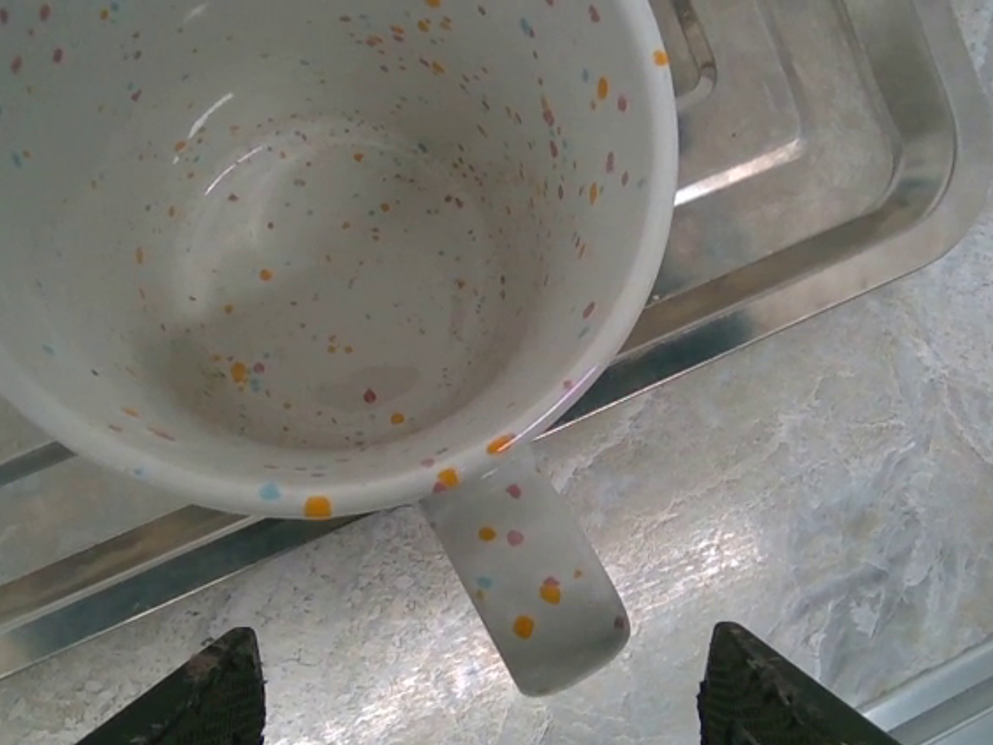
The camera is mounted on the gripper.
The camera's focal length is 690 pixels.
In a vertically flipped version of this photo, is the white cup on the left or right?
Left.
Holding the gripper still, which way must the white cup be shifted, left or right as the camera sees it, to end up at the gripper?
Right.
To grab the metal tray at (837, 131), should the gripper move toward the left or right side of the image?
Right.
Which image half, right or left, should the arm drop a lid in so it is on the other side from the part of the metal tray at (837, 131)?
Left.
